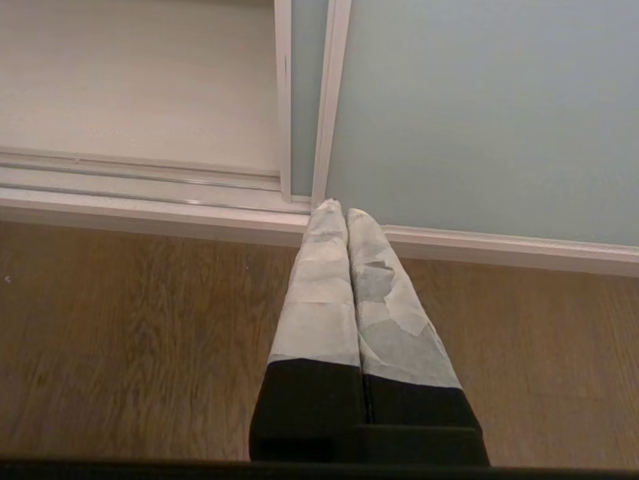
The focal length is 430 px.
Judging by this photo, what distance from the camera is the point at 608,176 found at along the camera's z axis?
596mm

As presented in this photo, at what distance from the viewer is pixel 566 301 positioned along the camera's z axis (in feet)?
2.650

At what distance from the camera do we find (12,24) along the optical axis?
87.5cm

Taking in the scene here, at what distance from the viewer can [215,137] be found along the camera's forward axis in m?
0.794

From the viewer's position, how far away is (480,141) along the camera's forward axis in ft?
1.758

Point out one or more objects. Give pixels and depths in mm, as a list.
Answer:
- pale grey-green sliding wardrobe door (526, 114): 492 mm

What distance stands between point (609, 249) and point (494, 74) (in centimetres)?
51.1

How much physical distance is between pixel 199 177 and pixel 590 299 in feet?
2.482

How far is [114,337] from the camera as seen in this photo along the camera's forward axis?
70.4cm

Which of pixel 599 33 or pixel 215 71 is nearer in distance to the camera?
pixel 599 33

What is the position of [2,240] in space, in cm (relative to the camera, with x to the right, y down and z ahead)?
(-58.4, 0.0, 75.9)

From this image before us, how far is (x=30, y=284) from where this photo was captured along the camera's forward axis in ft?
2.394

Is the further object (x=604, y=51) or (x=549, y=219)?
(x=549, y=219)

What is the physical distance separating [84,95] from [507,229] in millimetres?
820

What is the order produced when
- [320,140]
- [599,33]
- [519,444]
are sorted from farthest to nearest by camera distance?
1. [519,444]
2. [320,140]
3. [599,33]

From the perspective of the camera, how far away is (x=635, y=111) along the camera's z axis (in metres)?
0.490

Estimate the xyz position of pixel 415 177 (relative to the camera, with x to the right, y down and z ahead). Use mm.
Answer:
(133, -88, 606)

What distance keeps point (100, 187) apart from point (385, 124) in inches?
20.46
